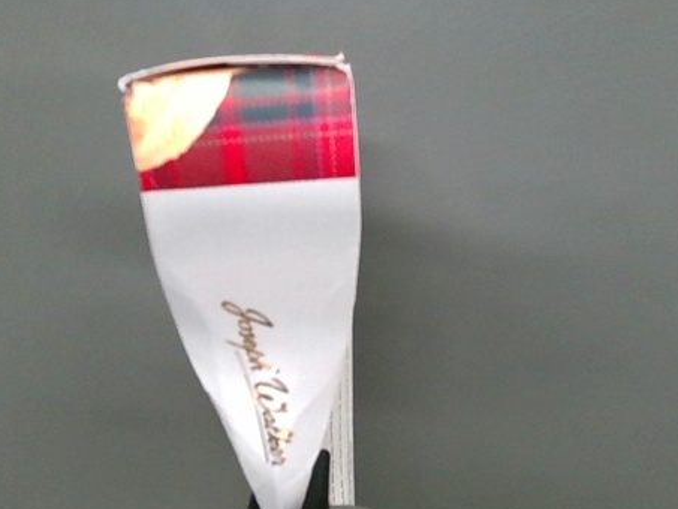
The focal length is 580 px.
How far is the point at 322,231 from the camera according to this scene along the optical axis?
12.1cm

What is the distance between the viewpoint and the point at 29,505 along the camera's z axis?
34.3cm

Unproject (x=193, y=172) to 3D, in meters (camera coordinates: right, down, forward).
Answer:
(-0.029, -0.016, 0.117)

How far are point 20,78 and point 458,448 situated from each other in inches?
11.81

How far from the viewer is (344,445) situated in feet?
1.063

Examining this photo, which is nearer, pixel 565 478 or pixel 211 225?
pixel 211 225

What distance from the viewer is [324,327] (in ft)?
0.405

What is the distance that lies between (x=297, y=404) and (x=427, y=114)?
193mm

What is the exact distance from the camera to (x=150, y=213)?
0.391 ft

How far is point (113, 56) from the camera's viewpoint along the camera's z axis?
27.2cm

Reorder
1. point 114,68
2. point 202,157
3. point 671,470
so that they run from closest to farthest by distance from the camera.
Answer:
point 202,157, point 114,68, point 671,470

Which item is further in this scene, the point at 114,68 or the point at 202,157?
the point at 114,68

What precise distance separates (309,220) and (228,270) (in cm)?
2.0

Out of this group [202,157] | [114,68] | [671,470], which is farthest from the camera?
[671,470]

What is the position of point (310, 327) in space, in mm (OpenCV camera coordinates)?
(-6, 16, 123)

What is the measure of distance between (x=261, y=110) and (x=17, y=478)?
0.329 metres

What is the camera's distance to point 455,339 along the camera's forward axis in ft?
1.031

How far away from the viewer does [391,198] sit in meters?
0.292

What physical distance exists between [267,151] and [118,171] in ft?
0.644

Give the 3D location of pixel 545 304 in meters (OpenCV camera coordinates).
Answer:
(0.110, 0.027, 0.308)

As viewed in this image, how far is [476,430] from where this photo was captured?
0.330 metres

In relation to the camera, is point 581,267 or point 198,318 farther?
point 581,267

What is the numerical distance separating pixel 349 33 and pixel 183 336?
0.192 m
